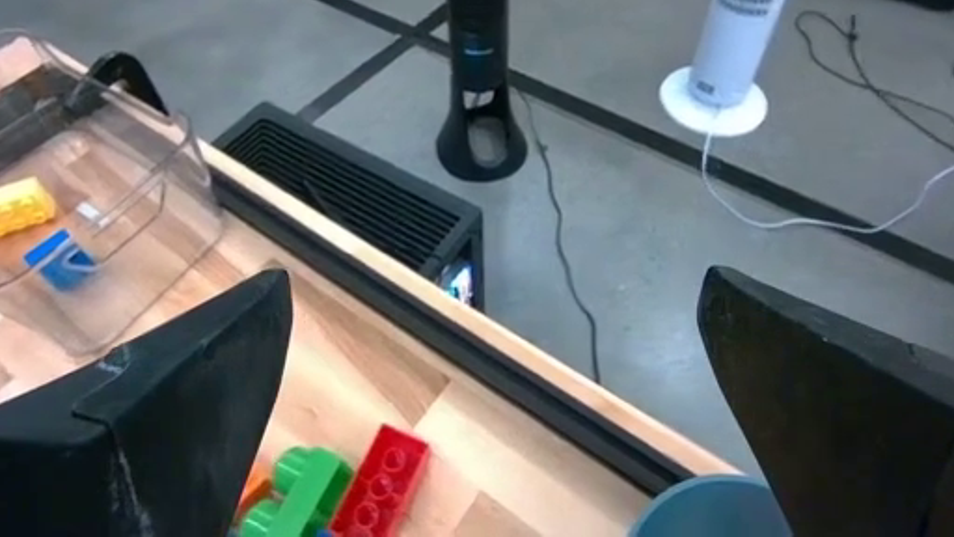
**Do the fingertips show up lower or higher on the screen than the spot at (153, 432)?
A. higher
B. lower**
A. higher

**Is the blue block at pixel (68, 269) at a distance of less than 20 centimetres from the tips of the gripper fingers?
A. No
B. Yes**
A. No

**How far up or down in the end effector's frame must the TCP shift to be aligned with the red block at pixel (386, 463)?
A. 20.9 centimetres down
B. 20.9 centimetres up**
A. 20.9 centimetres down

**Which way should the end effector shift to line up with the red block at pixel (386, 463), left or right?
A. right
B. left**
B. left

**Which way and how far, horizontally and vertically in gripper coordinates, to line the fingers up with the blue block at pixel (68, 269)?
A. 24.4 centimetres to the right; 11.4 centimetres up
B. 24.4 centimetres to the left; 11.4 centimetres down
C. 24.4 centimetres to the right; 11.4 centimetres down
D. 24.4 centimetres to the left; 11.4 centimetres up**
B. 24.4 centimetres to the left; 11.4 centimetres down

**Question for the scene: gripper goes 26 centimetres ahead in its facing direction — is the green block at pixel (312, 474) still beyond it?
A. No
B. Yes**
A. No

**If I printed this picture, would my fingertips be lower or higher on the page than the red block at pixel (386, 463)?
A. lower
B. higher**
B. higher

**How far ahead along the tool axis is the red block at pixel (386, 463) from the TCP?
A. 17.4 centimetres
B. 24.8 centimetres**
A. 17.4 centimetres

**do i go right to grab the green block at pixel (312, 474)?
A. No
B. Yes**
A. No

